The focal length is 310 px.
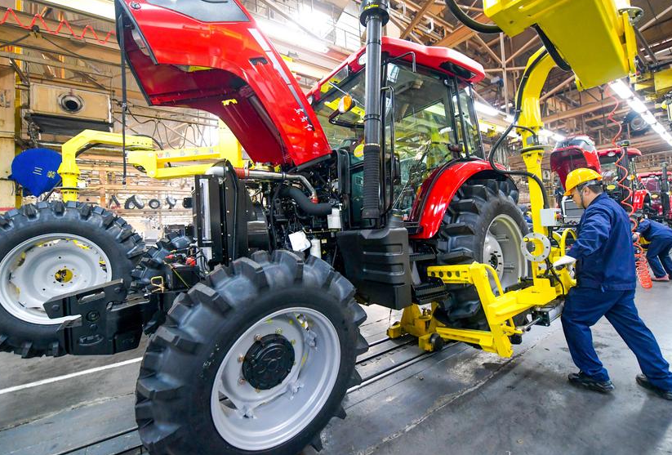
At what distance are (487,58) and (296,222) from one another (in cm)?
895

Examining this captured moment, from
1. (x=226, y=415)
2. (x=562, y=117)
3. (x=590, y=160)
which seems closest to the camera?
(x=226, y=415)

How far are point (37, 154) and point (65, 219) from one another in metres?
3.43

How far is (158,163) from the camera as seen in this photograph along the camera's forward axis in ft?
17.2

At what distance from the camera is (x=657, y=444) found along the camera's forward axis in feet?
5.79

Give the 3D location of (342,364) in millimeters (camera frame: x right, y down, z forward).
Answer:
(37, 742, 1705)

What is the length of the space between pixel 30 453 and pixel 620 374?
169 inches

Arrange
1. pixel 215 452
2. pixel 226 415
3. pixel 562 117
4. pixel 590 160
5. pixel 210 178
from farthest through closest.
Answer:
pixel 562 117, pixel 590 160, pixel 210 178, pixel 226 415, pixel 215 452

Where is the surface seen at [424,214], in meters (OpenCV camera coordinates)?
(0.69, -0.10, 2.41)

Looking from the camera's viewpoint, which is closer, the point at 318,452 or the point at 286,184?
the point at 318,452

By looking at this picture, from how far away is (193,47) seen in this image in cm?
190

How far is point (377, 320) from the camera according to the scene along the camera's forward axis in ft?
14.0

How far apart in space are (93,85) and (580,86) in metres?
8.45

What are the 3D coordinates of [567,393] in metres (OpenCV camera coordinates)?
(1.73, 1.24, 2.32)

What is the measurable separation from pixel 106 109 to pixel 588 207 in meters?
7.74

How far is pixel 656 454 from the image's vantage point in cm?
169

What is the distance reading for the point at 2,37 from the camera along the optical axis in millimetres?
4299

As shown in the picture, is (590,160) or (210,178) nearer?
(210,178)

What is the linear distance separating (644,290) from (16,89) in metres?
11.5

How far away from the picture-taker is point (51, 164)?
17.3 ft

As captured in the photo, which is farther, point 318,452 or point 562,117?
point 562,117

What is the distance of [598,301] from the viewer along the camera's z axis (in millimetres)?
2377

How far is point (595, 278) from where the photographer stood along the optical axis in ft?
7.81
